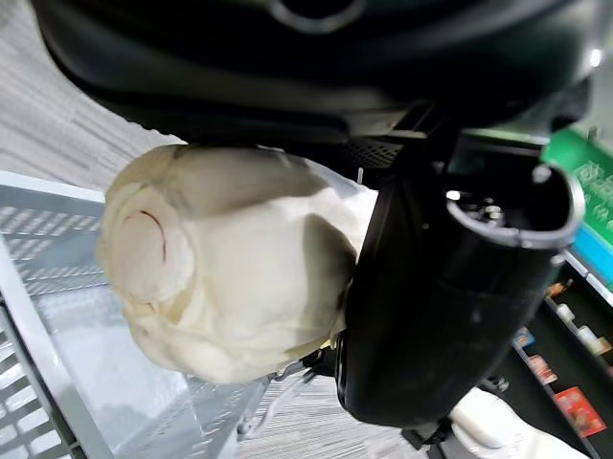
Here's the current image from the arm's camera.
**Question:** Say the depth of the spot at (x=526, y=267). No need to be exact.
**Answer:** 5 centimetres

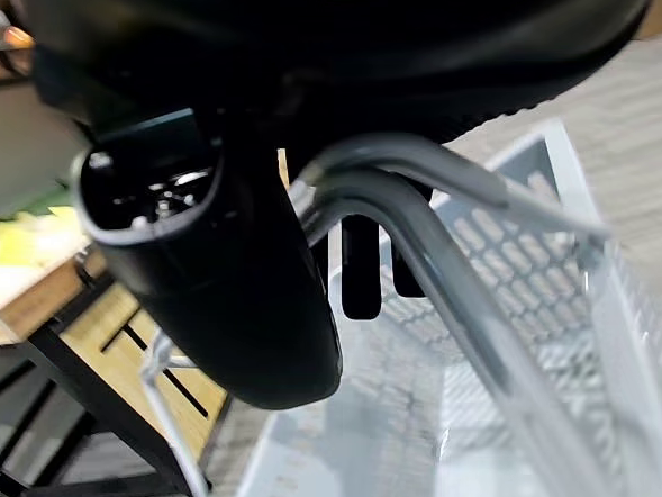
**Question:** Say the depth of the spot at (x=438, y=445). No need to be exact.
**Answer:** 37 centimetres

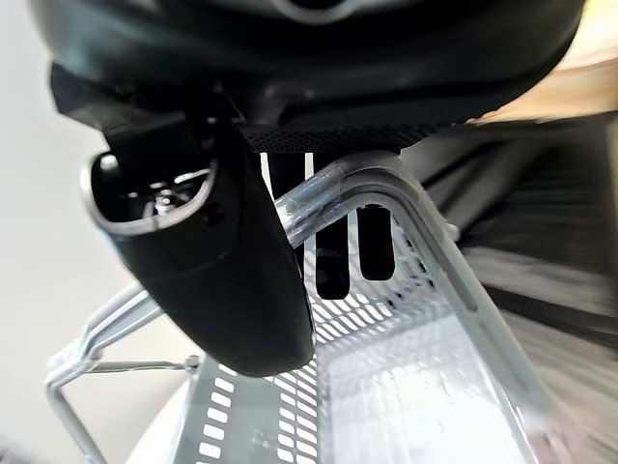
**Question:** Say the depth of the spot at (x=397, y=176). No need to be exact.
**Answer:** 10 centimetres

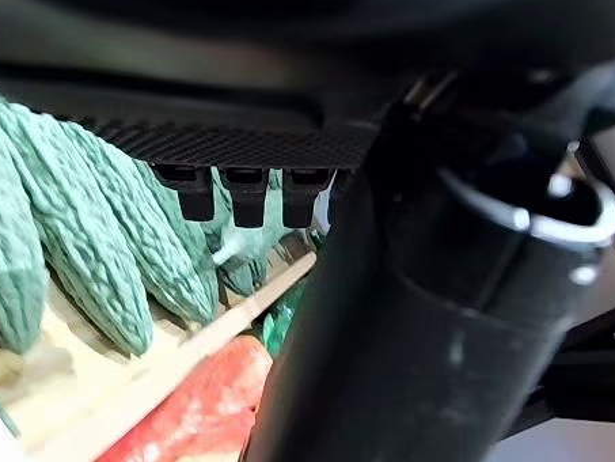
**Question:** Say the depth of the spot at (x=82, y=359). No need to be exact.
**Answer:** 21 centimetres

